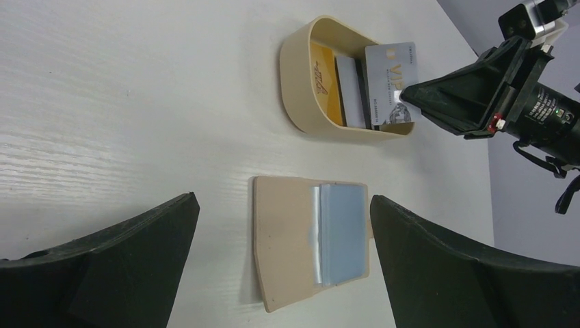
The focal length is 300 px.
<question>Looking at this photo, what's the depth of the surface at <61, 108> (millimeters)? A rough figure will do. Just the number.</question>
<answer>157</answer>
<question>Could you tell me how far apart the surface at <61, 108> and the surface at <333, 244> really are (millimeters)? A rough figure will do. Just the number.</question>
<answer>242</answer>
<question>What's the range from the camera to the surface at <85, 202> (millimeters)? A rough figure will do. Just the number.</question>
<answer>160</answer>
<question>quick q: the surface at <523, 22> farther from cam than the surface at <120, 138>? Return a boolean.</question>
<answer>True</answer>
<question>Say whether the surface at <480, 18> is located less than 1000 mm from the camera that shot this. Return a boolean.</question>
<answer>True</answer>
